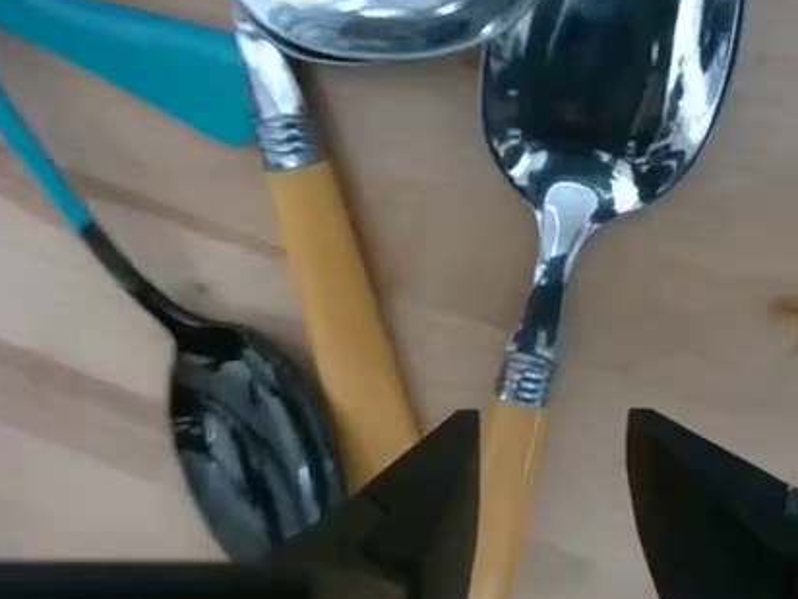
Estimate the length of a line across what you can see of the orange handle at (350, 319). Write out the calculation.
Physical size ≈ 1.6 cm
Opposite edges: (306, 333), (378, 312)
Apparent size = √((378 - 306)² + (333 - 312)²) = 75 px
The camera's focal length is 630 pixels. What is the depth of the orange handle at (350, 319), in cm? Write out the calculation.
Distance from the camera = focal length · physical size / apparent size = 630 · 1.6 / 75 = 13.4 cm
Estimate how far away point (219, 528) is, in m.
0.139
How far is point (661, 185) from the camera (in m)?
0.116
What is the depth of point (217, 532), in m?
0.139
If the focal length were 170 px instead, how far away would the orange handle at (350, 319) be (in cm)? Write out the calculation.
Distance from the camera = focal length · physical size / apparent size = 170 · 1.6 / 75 = 3.6 cm
